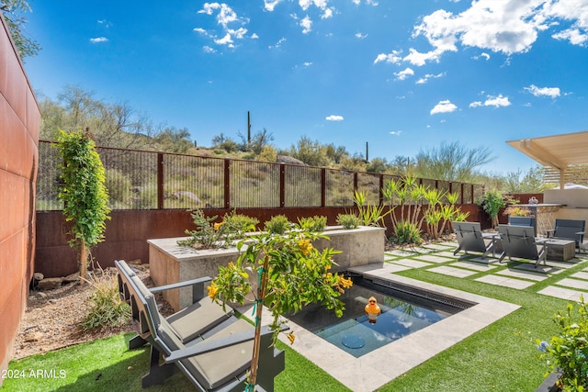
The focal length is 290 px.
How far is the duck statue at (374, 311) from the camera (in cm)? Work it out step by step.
Endpoints: (368, 299), (376, 321)
True size ≈ 31.5 cm
Size in pixels = sqrt((376 - 368)^2 + (321 - 299)^2) = 23 px
Distance = focal length * true size / size in pixels = 290 * 31.5 / 23 = 397.2 cm
